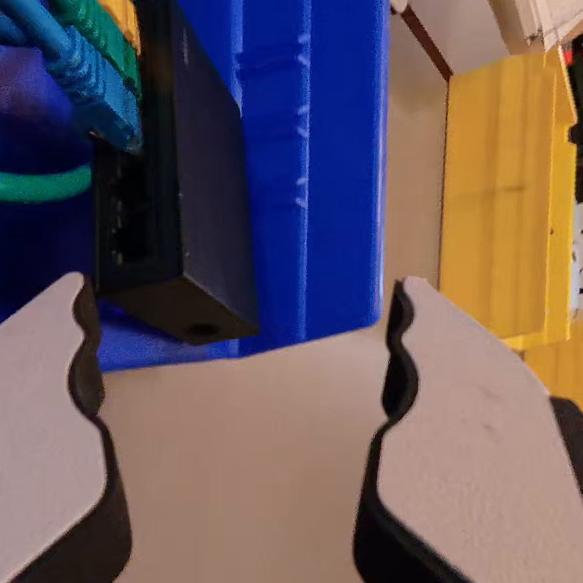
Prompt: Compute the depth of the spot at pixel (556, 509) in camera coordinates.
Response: Approx. 7.2 centimeters.

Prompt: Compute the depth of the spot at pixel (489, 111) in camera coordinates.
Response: Approx. 58.1 centimeters.

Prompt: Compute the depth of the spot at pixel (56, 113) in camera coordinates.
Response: Approx. 18.8 centimeters.

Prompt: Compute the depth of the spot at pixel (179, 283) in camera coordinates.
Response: Approx. 12.2 centimeters.

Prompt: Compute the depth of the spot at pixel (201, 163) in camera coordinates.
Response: Approx. 14.3 centimeters.

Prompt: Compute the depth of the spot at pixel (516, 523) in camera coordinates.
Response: Approx. 7.0 centimeters.

